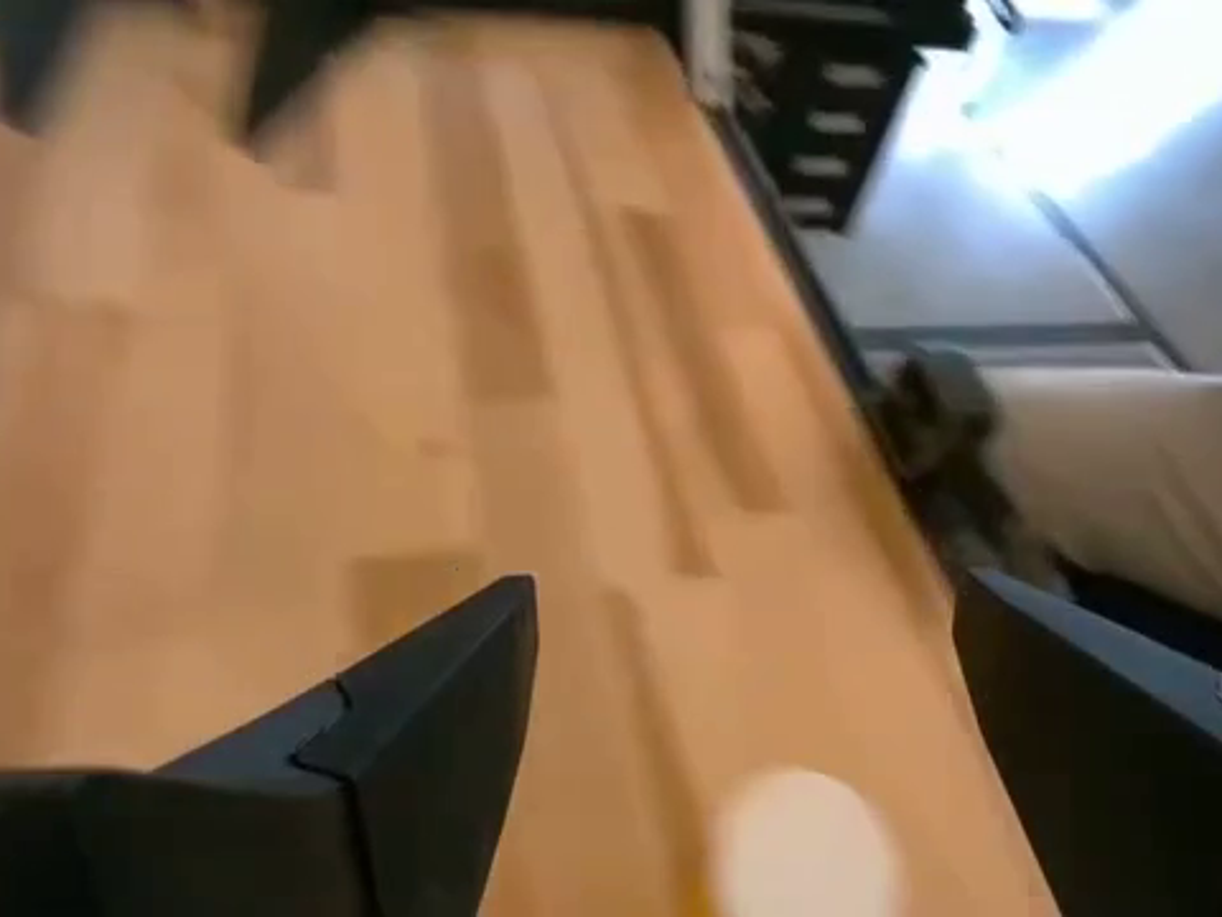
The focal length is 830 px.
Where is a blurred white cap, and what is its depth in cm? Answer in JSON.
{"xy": [800, 836], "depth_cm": 27.1}
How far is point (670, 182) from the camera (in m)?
0.495
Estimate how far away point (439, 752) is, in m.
0.073
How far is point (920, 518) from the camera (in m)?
0.365
